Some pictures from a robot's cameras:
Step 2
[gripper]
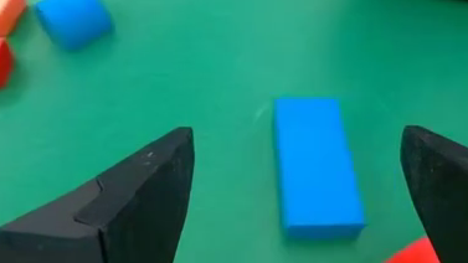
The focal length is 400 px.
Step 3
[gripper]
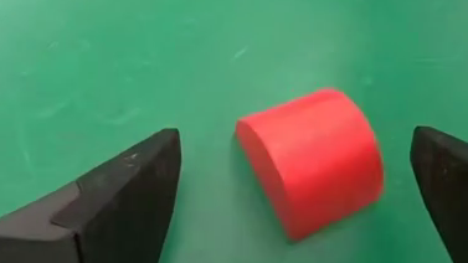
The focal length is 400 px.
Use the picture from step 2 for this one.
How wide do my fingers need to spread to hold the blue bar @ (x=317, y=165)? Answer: Best guess: 0.031 m.
